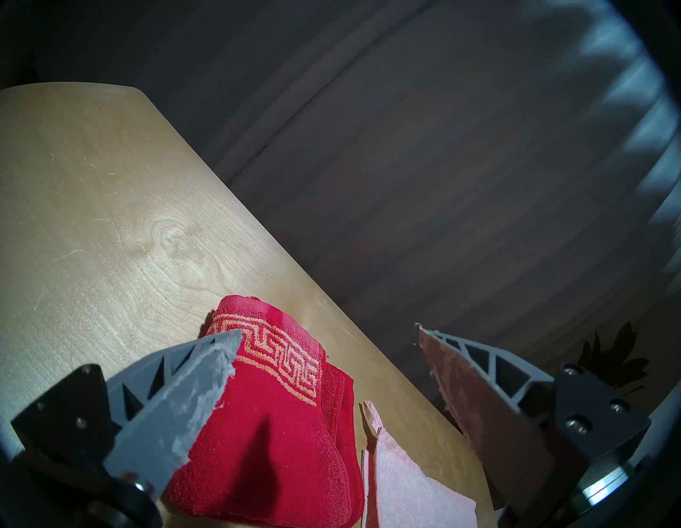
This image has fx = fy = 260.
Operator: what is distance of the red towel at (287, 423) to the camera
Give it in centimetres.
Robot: roughly 18.8 cm
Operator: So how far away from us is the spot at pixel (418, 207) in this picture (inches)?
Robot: roughly 37.2 in
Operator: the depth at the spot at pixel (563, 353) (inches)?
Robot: roughly 43.5 in
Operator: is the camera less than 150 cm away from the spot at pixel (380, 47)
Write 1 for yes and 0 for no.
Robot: 1
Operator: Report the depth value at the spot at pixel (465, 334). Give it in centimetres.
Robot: roughly 111.7 cm
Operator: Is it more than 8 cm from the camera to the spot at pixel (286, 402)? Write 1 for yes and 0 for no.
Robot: 1
